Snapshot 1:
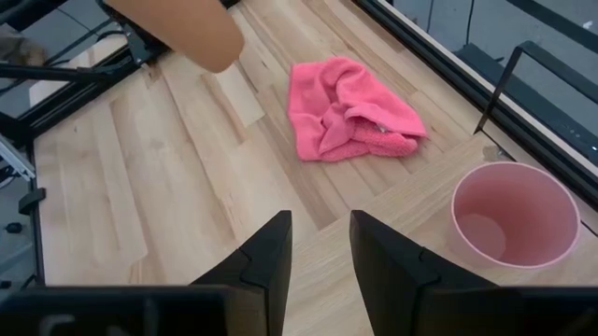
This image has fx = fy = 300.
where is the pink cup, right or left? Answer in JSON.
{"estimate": "right"}
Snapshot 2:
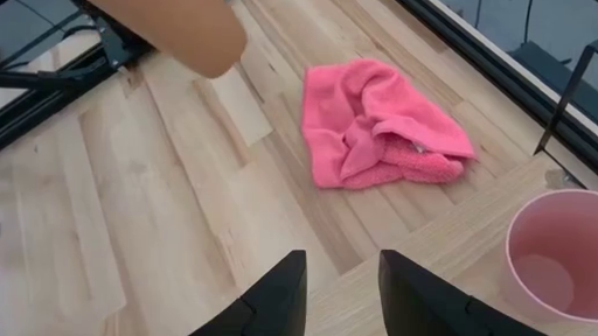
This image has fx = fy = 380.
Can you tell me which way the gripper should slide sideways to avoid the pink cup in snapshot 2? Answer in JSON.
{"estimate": "left"}
